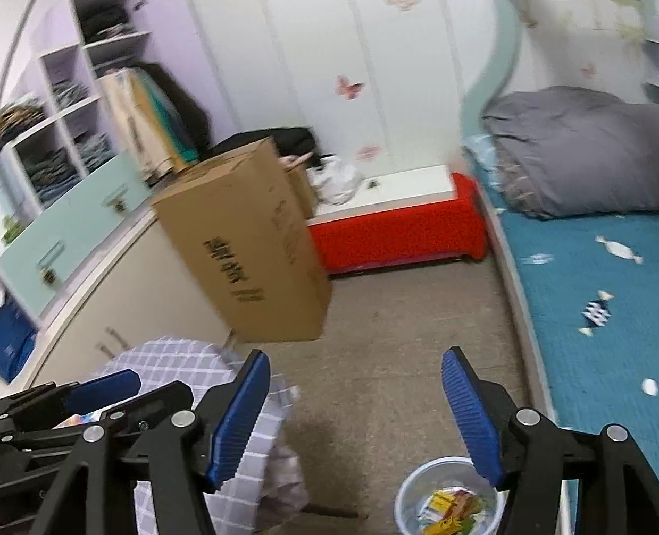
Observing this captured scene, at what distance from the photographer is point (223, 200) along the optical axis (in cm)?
105.6

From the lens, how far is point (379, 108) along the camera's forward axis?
1.426m

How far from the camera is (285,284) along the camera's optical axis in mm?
1289

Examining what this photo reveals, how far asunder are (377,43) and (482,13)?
51.6 centimetres

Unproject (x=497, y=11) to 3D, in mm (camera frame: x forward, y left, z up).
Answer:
(961, -704, 1135)

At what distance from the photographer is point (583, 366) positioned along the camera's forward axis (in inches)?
20.57

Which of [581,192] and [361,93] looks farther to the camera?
[361,93]

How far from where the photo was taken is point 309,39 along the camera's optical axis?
4.114 feet

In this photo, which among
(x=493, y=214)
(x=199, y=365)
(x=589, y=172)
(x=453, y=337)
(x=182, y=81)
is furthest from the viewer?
(x=182, y=81)

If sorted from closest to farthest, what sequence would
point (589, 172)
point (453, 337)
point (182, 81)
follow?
point (589, 172)
point (453, 337)
point (182, 81)

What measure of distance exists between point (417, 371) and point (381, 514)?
55.2 centimetres

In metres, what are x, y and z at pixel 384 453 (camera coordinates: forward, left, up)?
(0.945, -0.172, -0.614)

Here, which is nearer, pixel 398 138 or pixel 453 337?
pixel 453 337

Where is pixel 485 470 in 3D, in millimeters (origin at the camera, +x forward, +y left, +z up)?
(64, -38, -52)

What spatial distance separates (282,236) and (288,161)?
1.187ft

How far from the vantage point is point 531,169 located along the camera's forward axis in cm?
86.3

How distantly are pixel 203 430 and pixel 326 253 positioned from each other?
4.919 feet

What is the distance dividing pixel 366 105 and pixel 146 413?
1578mm

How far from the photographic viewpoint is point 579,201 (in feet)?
2.648

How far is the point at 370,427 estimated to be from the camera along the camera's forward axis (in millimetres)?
1041

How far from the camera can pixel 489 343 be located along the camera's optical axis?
112.5cm

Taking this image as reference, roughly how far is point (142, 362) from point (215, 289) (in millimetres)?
804

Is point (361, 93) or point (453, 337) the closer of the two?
point (453, 337)
